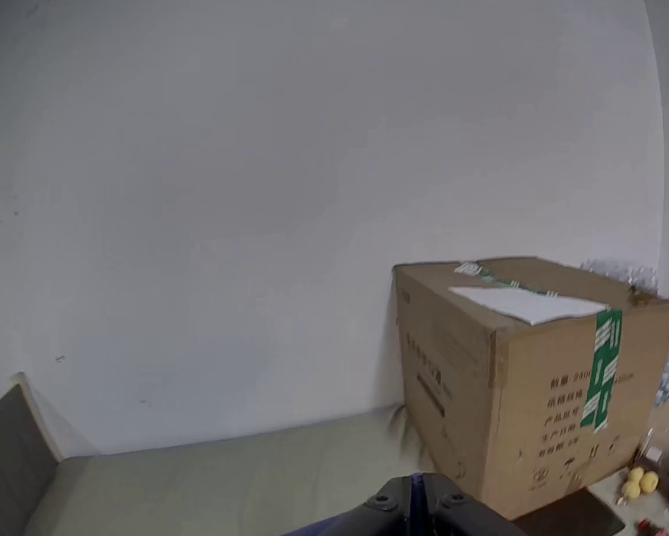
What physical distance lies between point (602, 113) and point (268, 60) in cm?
125.3

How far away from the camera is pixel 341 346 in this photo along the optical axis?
1035mm

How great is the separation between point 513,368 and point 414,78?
903 millimetres

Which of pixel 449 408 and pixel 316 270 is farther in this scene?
pixel 316 270

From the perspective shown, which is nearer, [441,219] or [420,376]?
[420,376]

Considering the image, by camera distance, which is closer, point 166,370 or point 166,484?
point 166,484

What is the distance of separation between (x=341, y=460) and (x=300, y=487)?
15.0 centimetres

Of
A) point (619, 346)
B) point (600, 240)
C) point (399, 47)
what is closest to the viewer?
point (619, 346)

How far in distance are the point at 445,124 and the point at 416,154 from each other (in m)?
0.140

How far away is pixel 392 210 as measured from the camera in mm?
993

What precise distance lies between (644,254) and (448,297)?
4.321 ft

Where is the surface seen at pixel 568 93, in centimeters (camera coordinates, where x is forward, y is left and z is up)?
(96.2, -81.8, 73.3)

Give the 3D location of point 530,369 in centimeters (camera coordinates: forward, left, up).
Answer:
(45.8, -31.9, -16.0)

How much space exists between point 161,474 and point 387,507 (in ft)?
3.699

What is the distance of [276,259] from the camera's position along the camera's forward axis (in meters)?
0.985

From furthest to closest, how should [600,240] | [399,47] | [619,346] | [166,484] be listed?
[600,240] → [399,47] → [166,484] → [619,346]

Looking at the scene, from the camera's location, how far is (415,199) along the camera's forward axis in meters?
0.994

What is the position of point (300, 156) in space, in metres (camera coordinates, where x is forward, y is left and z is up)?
(0.951, 0.109, 0.321)

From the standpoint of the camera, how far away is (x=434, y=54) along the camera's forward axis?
92.5 centimetres

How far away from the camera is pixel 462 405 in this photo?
55.9cm

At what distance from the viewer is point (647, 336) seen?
47.8cm

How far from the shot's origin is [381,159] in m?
0.969

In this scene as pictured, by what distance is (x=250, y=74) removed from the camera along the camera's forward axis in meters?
0.900
